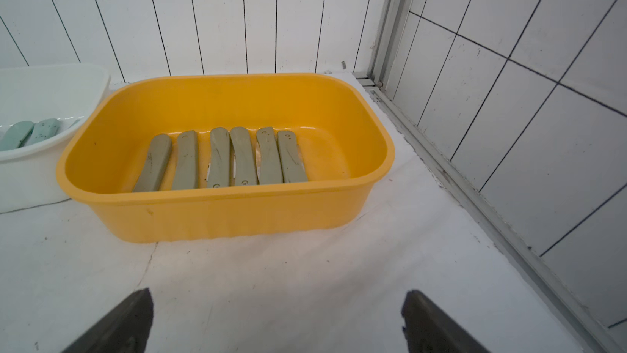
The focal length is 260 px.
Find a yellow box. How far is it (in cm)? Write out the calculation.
Position in the image: (223, 211)
Opposite edges: (57, 167), (392, 143)
Apparent size = sqrt((392 - 57)^2 + (167 - 143)^2) = 336 px
True size ≈ 23.3 cm
Distance from the camera = focal length * true size / apparent size = 260 * 23.3 / 336 = 18.0 cm
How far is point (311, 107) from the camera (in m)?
0.298
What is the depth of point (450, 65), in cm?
35.4
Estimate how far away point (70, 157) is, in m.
0.180
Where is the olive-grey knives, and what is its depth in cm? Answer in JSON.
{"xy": [220, 158], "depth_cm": 25.6}
